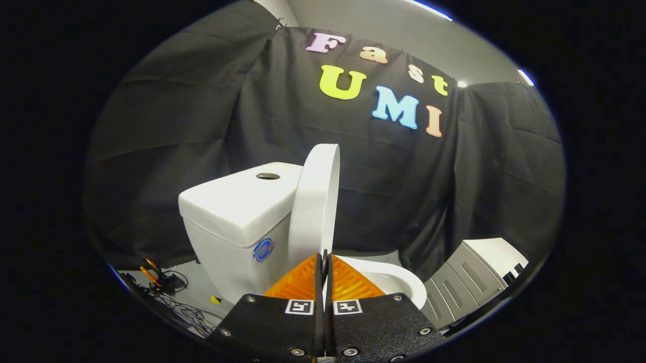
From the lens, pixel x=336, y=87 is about 90.9 centimetres away.
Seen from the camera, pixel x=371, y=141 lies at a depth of 98.7 centimetres.
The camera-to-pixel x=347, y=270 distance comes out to 11.0 centimetres.
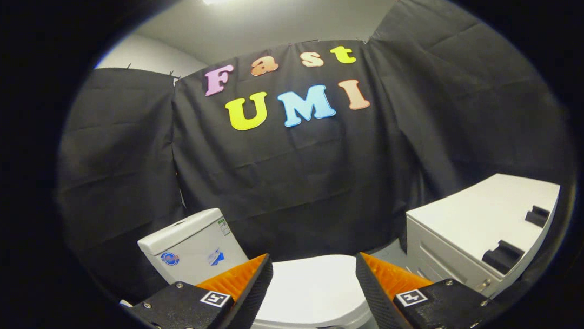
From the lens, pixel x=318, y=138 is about 110.7 centimetres away.
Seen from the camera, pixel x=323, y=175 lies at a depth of 107.7 centimetres.
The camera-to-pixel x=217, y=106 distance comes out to 126.7 centimetres.
